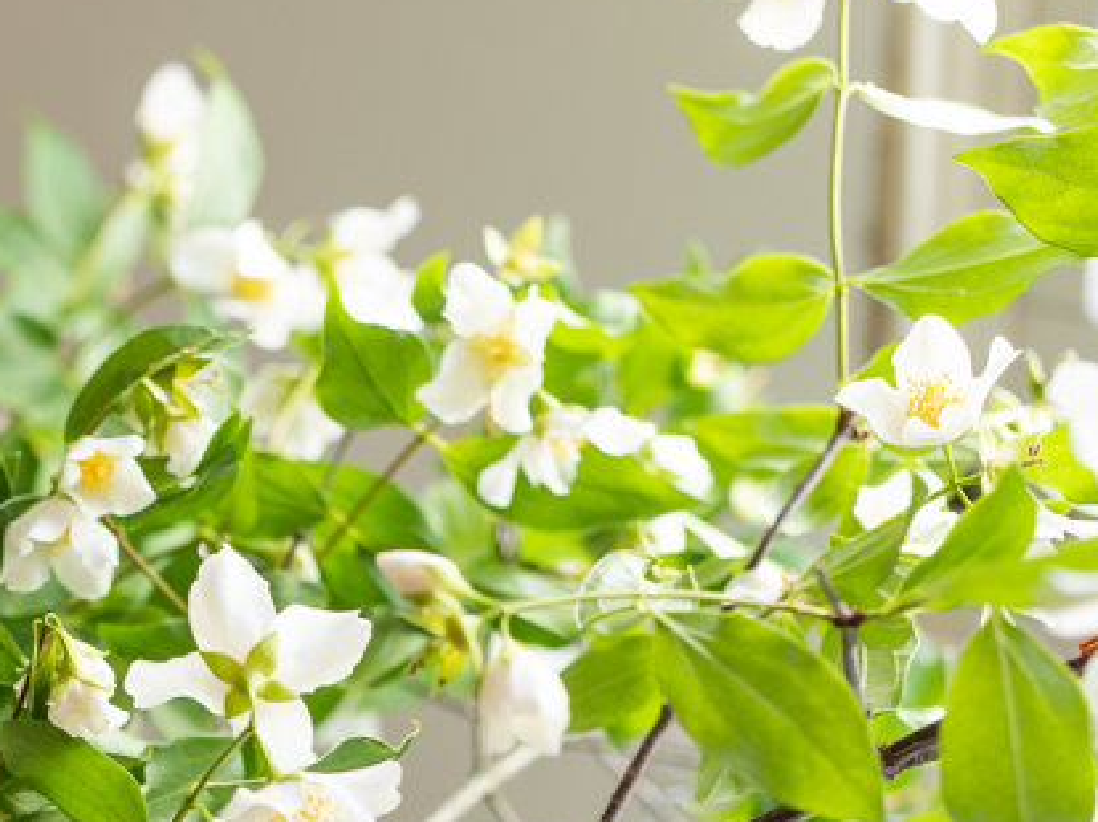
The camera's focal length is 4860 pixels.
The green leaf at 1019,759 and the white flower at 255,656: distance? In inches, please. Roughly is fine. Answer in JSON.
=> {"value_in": 5}
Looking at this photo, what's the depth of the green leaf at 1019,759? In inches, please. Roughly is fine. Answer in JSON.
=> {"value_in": 28}
